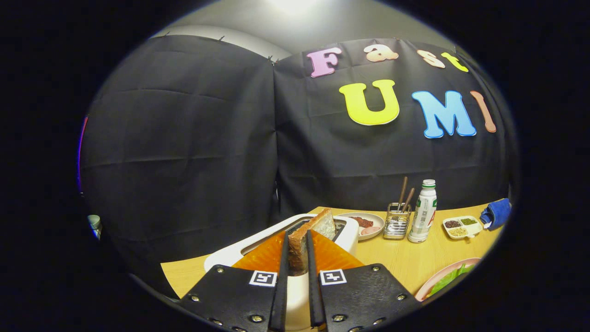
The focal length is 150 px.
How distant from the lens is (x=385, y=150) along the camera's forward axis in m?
0.640

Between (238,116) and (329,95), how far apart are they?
55.6 centimetres

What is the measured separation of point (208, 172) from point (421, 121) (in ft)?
3.557

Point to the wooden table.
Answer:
(415, 263)

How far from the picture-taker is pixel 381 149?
652mm

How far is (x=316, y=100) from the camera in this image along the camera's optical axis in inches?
32.72

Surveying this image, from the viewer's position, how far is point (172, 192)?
19.28 inches

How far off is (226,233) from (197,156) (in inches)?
18.58

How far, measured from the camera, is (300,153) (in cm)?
90.8

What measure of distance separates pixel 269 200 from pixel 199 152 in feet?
1.762

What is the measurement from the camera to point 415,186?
1.818 ft

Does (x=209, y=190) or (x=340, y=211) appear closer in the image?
(x=209, y=190)

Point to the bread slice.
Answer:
(298,246)

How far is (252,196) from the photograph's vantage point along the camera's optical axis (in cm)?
82.8

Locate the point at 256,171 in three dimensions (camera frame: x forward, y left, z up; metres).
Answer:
(0.862, 0.249, 0.005)

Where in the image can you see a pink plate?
[431, 282]

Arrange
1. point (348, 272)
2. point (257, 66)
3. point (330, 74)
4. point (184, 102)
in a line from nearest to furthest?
point (348, 272), point (184, 102), point (330, 74), point (257, 66)

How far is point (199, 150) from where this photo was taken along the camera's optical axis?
1.993ft

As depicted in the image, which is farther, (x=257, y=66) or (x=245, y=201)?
(x=257, y=66)

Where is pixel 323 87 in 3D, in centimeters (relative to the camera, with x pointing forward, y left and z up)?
(79.8, -15.8, 60.5)
